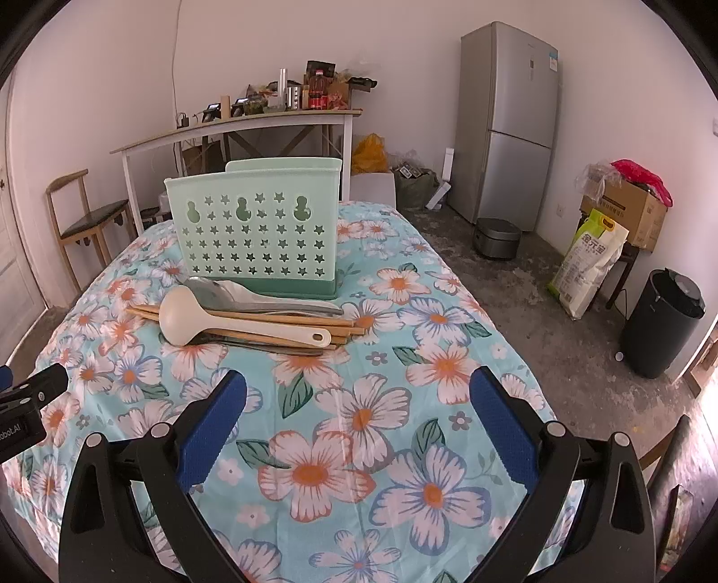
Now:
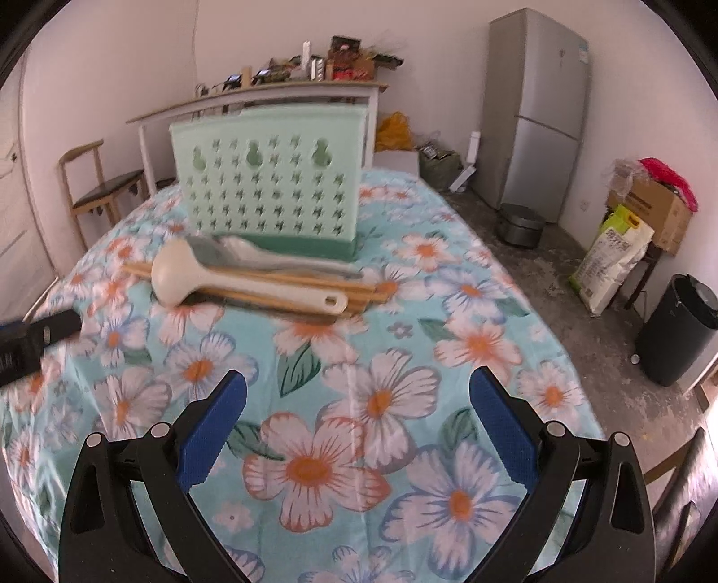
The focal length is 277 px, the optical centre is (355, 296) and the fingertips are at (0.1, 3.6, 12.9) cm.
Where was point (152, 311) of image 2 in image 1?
[163, 351]
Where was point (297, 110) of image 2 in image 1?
[279, 170]
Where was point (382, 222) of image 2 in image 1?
[359, 258]
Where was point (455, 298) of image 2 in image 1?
[424, 326]
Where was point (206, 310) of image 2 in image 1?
[211, 348]
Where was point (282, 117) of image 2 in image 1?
[266, 175]
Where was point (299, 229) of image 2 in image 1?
[285, 273]
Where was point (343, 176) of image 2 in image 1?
[322, 228]
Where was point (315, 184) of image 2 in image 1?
[298, 235]
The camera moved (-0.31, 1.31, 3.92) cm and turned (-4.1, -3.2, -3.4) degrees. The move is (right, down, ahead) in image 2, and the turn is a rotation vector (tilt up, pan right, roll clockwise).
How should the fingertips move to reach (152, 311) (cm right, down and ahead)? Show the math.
Match in image 1: (163, 351)
Lens distortion: significant, but it mostly cancels in the depth
Without the rotation = (163, 351) rotated by (4.1, 3.2, 3.4) degrees = (185, 319)
Parallax in x = 185 − 152 = 33 px
Pixels from centre = 185 − 355 = -170 px
Depth = (focal length × move right − pixels from centre × move ahead) ÷ parallax = (277 × (-0.31) − (-170) × 3.92) ÷ 33 = (-85.87 − (-666.4)) ÷ 33 = 580.53 ÷ 33 = 17.6 cm
Right of the camera ≈ -16.2 cm
Down from the camera ≈ 1.2 cm
From the fingertips = (right, down, depth) − fingertips = (-16.2, 1.2, 17.6) − (0.1, 3.6, 12.9) = (-16.3, -2.4, 4.7) cm
Between the fingers? no
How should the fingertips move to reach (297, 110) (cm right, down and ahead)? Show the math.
Match in image 1: (279, 170)
Lens distortion: too large to triangulate
Estimated depth ≈ 17.5 cm
Right of the camera ≈ -4.5 cm
Down from the camera ≈ -14.4 cm
From the fingertips = (right, down, depth) − fingertips = (-4.5, -14.4, 17.5) − (0.1, 3.6, 12.9) = (-4.6, -18.0, 4.6) cm
Between the fingers? no
